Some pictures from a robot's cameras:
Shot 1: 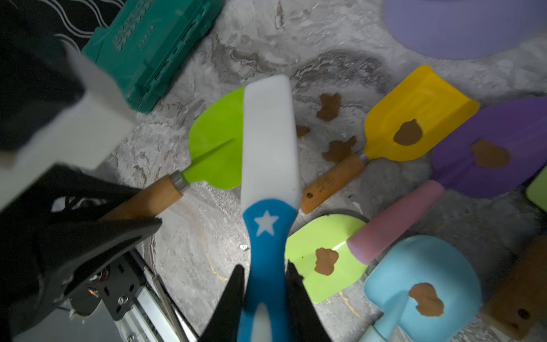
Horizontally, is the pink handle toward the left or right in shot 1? right
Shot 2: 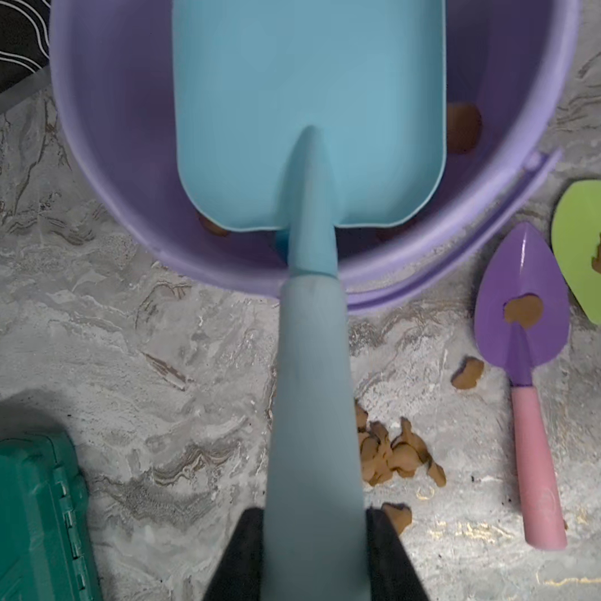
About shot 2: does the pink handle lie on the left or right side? right
